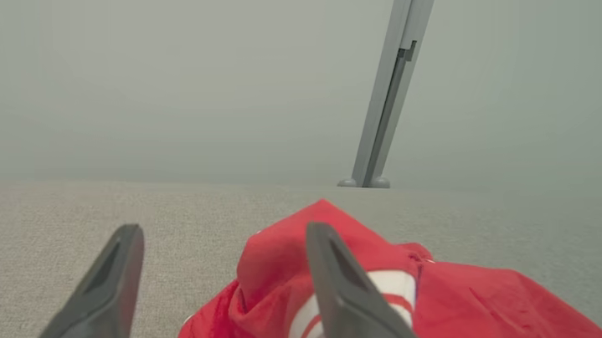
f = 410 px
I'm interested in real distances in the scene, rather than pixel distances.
Point (x=240, y=120) and point (x=41, y=146) sit about 0.37 m from each other.
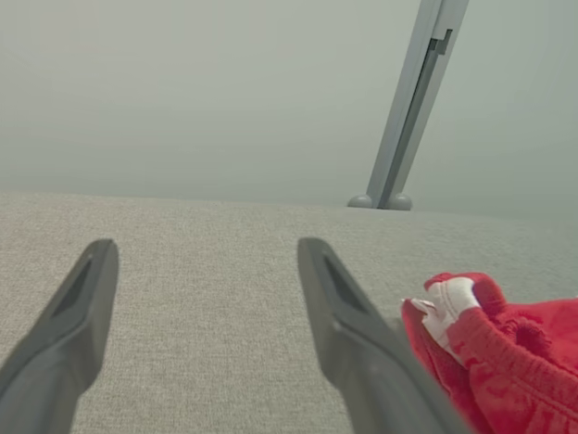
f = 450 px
Point (x=283, y=156) and point (x=563, y=197) sit about 0.51 m from each other.
